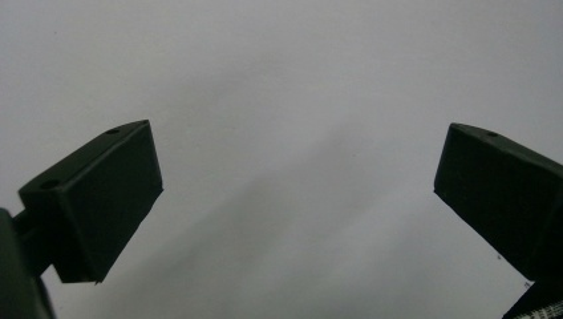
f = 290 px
Question: Which is the more faraway one, the spot at pixel (90, 189) or the spot at pixel (223, 67)?
Answer: spot at pixel (223, 67)

Question: Need depth of the spot at pixel (312, 226) from the camera. In inches, please.
Answer: 5.7

Question: How far into the scene is the spot at pixel (72, 92), counting from the camera? In inches, please.
Answer: 6.3

Question: Looking at this photo, what's the depth of the spot at pixel (288, 267)? In inches, please.
Answer: 5.4

Question: Estimate the real-world distance between the spot at pixel (72, 92) and the spot at pixel (128, 302). In inches, please.
Answer: 4.6

Question: Quick one: depth of the spot at pixel (128, 302)? In inches, please.
Answer: 5.0

Question: How far back from the lens is the spot at pixel (371, 262)? In inches, please.
Answer: 5.6

